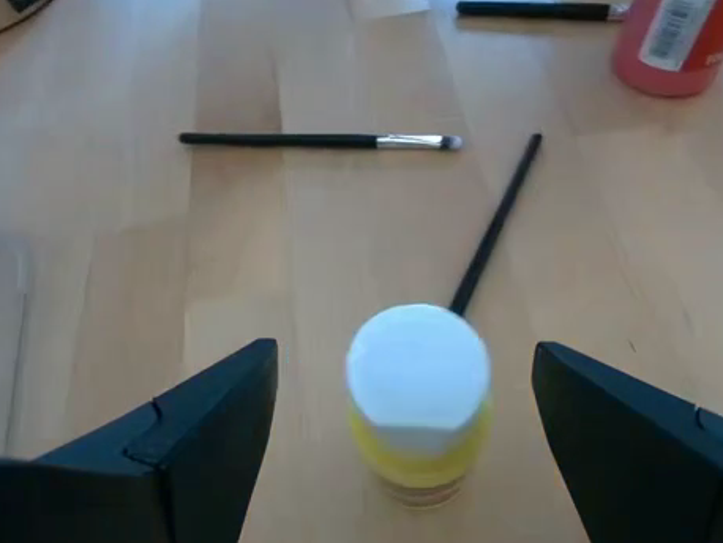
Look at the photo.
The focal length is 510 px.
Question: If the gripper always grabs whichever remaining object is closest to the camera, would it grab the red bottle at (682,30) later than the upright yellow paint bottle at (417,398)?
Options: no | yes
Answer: yes

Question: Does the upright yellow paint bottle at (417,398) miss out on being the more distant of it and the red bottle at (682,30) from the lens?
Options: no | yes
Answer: yes

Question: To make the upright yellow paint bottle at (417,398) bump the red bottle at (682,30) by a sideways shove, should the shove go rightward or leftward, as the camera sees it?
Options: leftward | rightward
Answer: rightward

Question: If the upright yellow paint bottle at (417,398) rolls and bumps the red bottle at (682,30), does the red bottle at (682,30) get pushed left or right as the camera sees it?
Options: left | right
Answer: right

